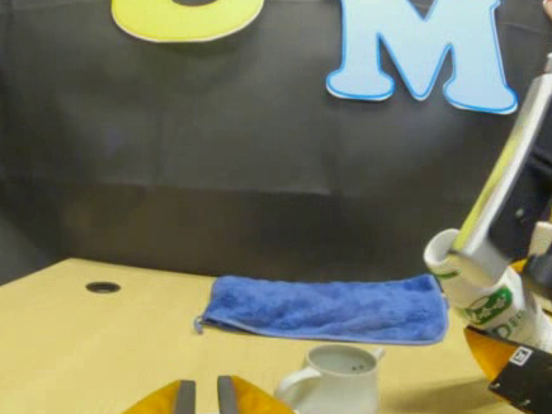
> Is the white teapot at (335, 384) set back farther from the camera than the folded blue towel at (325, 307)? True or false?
false
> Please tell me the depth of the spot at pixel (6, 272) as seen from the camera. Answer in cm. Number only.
75.6
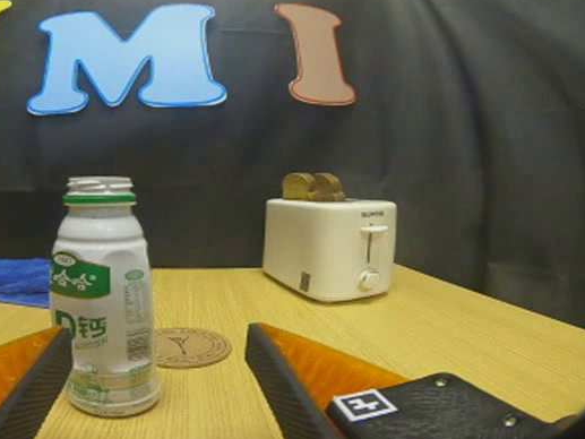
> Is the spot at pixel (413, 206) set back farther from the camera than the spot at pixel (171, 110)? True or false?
true
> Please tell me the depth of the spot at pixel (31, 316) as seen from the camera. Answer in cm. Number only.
28.0
